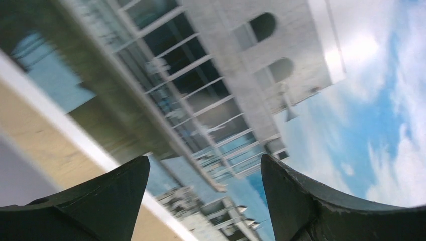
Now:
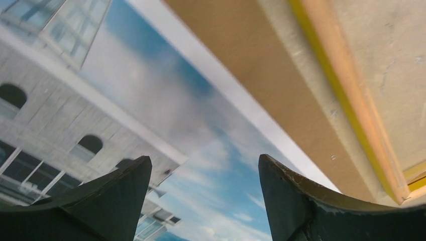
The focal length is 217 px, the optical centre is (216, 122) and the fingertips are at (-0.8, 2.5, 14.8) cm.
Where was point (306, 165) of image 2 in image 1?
out of view
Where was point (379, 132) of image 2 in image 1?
out of view
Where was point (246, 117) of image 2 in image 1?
out of view
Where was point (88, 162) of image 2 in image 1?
[243, 51]
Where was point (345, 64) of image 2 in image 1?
out of view
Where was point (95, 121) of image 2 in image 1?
out of view
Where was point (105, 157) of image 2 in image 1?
[266, 50]
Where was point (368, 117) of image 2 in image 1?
out of view
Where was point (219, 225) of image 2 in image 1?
[320, 173]
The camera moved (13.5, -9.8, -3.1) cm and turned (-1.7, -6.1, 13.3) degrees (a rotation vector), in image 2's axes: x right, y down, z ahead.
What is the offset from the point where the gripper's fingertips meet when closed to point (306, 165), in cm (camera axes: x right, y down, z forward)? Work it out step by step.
Same point in image 1: out of view, so can't triangulate
Estimated depth: about 20.7 cm
Right of the camera: about 8.7 cm
Down from the camera: about 4.2 cm
Offset = (right, down, depth) - fingertips = (8.7, 4.2, 20.7) - (-0.8, 2.5, 14.8) = (9.5, 1.7, 5.9) cm
Between the fingers? no
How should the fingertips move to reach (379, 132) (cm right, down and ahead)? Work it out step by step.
Same point in image 1: out of view, so can't triangulate
Estimated depth: about 19.9 cm
Right of the camera: about 15.2 cm
Down from the camera: about 0.9 cm
Offset = (right, down, depth) - fingertips = (15.2, 0.9, 19.9) - (-0.8, 2.5, 14.8) = (16.0, -1.6, 5.1) cm
Between the fingers? no
